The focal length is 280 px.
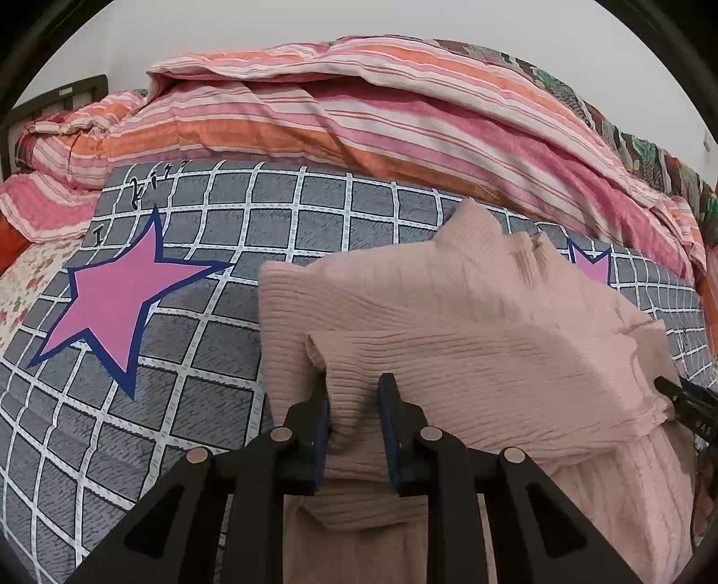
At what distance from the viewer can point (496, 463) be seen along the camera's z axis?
0.064m

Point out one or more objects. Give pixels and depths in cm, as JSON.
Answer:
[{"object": "grey checked bedspread", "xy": [188, 351], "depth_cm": 12.9}, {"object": "pale pink ribbed sweater", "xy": [471, 324], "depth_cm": 15.9}]

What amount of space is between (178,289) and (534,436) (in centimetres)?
22.5

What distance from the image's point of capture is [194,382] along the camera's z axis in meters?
0.117

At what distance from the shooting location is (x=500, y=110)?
0.194 m

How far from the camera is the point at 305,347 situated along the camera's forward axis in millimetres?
124

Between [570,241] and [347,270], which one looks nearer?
[347,270]

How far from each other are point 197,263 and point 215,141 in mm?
159

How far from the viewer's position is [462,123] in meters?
0.212

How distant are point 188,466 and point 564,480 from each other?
0.516 feet

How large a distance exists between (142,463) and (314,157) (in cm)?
27.5

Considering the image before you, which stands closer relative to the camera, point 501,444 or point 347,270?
point 501,444

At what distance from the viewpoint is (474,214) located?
0.203 m

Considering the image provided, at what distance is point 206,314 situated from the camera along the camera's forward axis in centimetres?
15.0

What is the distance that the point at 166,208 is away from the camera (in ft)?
0.660

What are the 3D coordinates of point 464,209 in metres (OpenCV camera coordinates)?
(0.092, -0.087, 0.208)

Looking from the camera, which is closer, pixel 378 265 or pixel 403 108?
pixel 378 265

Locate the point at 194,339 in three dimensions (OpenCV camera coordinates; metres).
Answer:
(-0.089, 0.015, 0.135)
